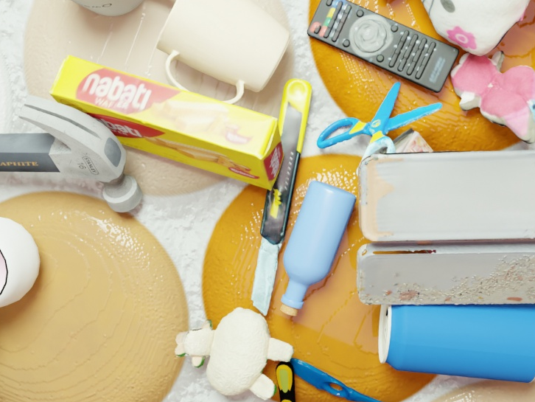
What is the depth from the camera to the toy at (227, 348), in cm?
66.8
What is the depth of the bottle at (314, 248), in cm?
65.5
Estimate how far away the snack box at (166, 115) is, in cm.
61.4
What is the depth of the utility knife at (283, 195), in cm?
66.1
